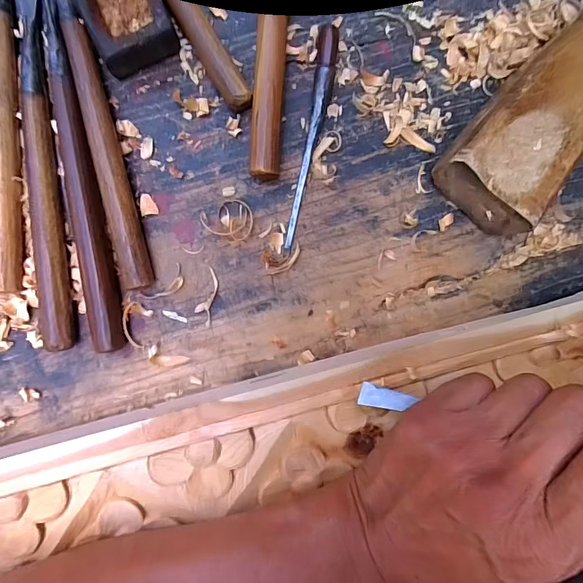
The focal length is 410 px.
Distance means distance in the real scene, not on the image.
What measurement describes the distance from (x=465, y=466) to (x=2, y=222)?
27.6cm

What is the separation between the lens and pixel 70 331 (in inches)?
9.74

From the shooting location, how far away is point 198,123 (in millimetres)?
262

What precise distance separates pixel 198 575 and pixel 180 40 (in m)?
0.302

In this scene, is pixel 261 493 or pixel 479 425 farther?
pixel 261 493

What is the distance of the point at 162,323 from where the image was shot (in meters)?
0.264

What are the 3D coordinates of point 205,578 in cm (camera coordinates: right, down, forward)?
(-4.3, 14.3, 20.3)

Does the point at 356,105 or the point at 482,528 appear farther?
the point at 356,105

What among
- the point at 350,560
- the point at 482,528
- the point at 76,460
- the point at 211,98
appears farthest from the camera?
the point at 211,98

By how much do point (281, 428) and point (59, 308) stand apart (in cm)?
15.0

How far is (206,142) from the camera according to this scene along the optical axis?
0.864ft

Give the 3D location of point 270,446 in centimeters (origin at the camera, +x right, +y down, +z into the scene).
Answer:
(-1.3, 9.4, 24.8)

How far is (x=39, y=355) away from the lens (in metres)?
0.258

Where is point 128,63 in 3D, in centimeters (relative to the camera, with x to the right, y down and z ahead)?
(-9.6, -13.5, 24.1)

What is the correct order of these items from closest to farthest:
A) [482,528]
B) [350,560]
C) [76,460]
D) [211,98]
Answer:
[482,528], [350,560], [76,460], [211,98]

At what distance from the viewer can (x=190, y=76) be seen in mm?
259

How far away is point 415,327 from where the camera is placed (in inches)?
11.08

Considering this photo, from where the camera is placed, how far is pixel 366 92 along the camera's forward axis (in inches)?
10.59

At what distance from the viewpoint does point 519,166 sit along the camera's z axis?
23.9 centimetres

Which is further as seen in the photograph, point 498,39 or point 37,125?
point 498,39

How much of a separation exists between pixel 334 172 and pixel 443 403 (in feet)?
0.517

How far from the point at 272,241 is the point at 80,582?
209mm

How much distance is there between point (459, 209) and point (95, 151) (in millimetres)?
235
